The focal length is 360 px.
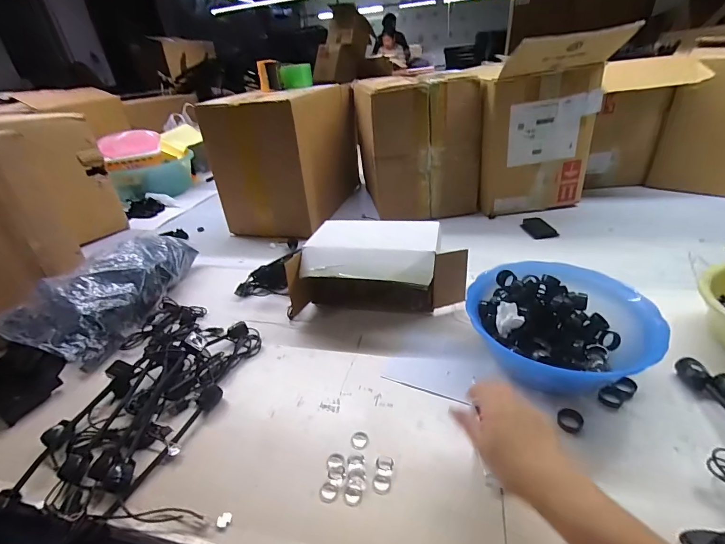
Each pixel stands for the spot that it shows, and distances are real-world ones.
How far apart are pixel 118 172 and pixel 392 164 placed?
38.04 inches

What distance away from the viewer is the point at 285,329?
67.6 centimetres

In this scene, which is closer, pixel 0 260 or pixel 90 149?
pixel 0 260

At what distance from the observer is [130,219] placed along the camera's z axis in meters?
1.22

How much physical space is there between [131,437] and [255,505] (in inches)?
7.90

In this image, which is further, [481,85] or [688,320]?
[481,85]

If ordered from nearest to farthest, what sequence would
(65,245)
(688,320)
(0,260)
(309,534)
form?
(309,534) → (688,320) → (0,260) → (65,245)

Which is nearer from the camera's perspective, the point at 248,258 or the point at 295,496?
the point at 295,496

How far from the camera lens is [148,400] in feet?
1.72

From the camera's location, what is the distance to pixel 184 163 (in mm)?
1480

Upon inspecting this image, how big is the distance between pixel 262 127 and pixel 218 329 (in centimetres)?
49.1

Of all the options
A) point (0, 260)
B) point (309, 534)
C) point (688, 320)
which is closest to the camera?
point (309, 534)

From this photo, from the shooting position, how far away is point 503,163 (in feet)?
3.09

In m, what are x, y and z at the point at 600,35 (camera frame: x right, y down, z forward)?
(0.476, -0.472, 0.726)

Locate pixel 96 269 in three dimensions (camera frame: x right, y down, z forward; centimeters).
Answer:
(-55.1, -0.4, 75.4)

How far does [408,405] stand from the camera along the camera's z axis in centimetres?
50.6

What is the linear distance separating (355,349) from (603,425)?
14.06 inches

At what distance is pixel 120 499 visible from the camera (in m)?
0.42

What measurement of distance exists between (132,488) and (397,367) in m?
0.37

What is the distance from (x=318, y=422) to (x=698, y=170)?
129.7 cm

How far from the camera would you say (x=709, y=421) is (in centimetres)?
44.5

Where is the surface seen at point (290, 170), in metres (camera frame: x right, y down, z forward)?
(-0.180, -0.252, 0.906)

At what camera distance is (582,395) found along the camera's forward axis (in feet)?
1.59
